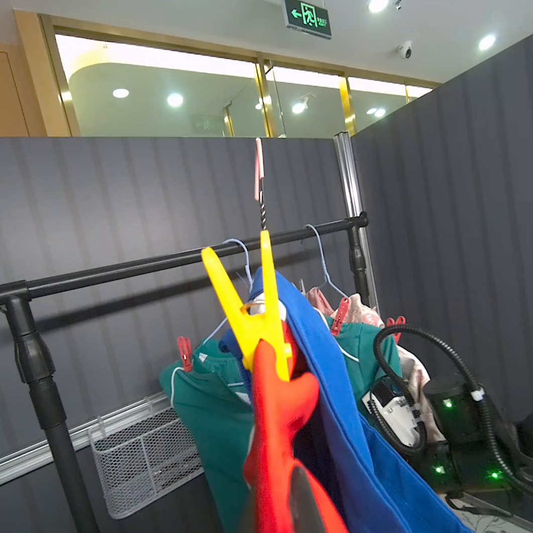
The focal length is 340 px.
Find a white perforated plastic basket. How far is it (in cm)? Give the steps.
Pixel: (145, 449)
Edges: (123, 417), (160, 496)
Span in pixels = sqrt((160 - 123)**2 + (496 - 417)**2) = 87 px
Real span ~ 14.7 cm
Distance = focal length * real span / span in pixels = 340 * 14.7 / 87 = 57.4 cm
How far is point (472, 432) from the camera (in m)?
0.373
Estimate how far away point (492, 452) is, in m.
0.365
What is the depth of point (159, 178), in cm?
68.0
